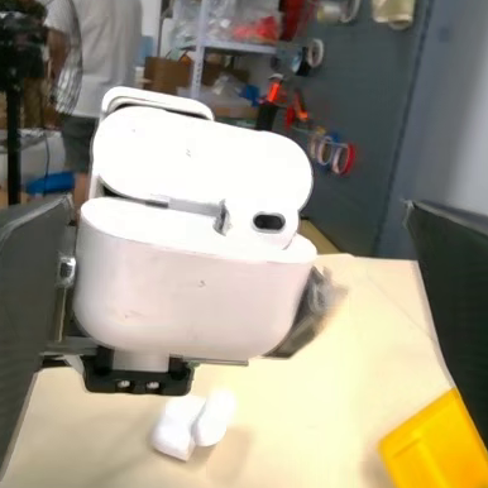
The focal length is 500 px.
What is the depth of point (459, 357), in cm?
8.0
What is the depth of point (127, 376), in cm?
18.9
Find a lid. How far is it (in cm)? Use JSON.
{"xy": [153, 154], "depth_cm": 11.6}
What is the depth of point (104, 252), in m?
0.101
